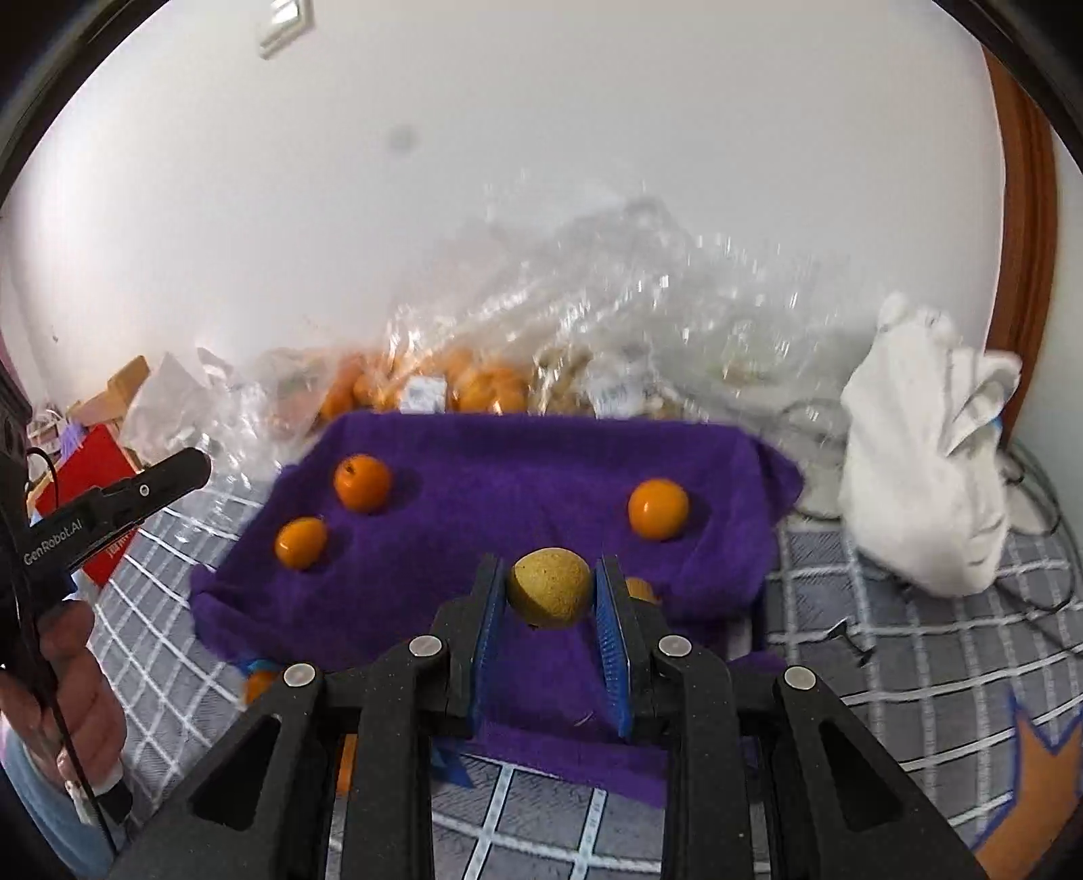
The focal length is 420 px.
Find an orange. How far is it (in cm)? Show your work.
Location: (660, 502)
Endpoints: (658, 478), (658, 540)
Size in the image = 540 - 478 = 62 px
Physical size ~ 3.4 cm
Distance from the camera = focal length * physical size / size in the image = 420 * 3.4 / 62 = 23.0 cm
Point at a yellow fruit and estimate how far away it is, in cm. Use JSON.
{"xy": [550, 585], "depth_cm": 11.0}
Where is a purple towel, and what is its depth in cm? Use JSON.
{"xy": [509, 487], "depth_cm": 28.7}
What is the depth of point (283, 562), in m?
0.240
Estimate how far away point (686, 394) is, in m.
0.293
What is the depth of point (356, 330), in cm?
46.0
